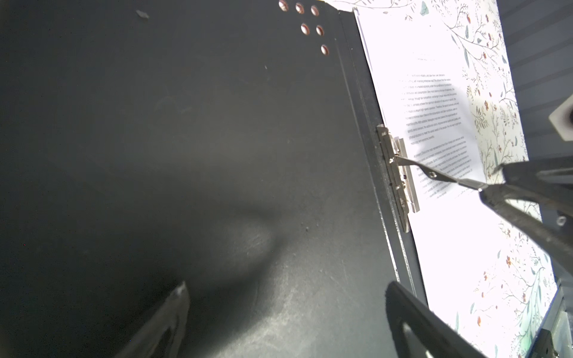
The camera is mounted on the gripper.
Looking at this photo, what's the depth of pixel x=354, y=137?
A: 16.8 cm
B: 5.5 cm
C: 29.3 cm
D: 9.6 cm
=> A
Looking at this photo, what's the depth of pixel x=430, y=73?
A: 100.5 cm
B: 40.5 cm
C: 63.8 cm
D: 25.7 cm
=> D
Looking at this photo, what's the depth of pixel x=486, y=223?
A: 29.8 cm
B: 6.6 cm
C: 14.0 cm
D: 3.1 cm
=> A
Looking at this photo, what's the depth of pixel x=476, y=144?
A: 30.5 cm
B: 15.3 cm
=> A
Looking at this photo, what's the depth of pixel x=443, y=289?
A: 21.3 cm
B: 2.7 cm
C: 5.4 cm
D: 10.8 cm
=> A
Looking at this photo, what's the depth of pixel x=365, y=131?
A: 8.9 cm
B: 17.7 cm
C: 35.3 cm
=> B
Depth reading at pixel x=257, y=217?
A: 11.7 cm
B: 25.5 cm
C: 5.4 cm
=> A
